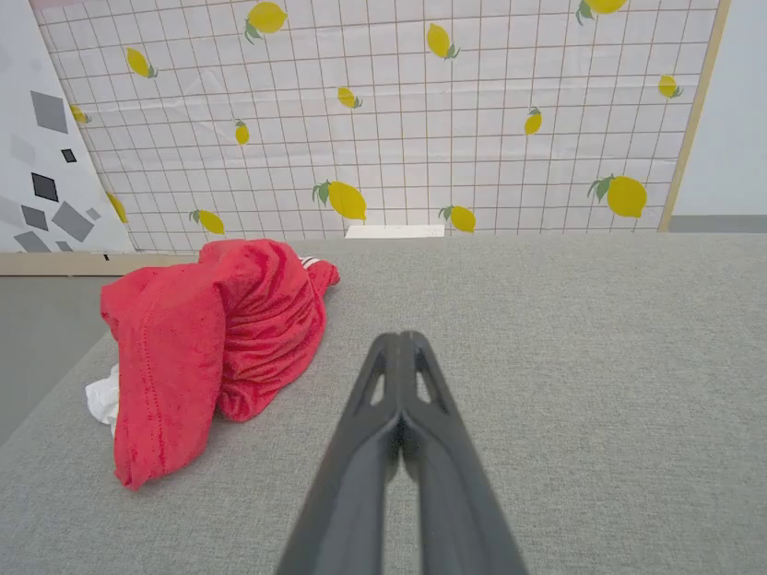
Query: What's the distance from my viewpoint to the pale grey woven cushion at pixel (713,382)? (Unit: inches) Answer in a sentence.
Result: The estimated depth of the pale grey woven cushion at pixel (713,382) from the camera is 11.1in.
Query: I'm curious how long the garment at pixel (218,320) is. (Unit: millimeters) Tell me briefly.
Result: The length of the garment at pixel (218,320) is about 166mm.
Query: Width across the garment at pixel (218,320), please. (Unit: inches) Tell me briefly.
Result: Width-wise, the garment at pixel (218,320) comes in at 4.3in.
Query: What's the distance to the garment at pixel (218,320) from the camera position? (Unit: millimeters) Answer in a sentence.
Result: In camera coordinates, the garment at pixel (218,320) has a depth of 255mm.
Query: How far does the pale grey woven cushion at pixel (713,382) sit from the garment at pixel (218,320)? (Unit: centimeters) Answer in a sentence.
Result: The direct distance between the garment at pixel (218,320) and the pale grey woven cushion at pixel (713,382) works out to 30.8cm.
